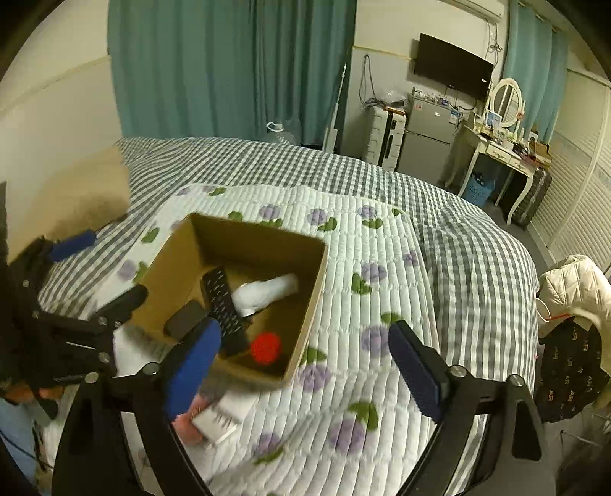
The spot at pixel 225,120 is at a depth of 5.4 ft.
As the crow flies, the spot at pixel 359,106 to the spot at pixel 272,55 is 3.3 ft.
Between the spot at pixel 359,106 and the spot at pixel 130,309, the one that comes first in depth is the spot at pixel 130,309.
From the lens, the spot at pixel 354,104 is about 6.0 ft away.
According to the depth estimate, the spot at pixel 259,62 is 5.4 ft from the camera.
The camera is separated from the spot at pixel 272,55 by 5.4 ft.
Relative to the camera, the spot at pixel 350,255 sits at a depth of 1.4 ft.
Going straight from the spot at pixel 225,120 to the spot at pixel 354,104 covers 3.8 ft.
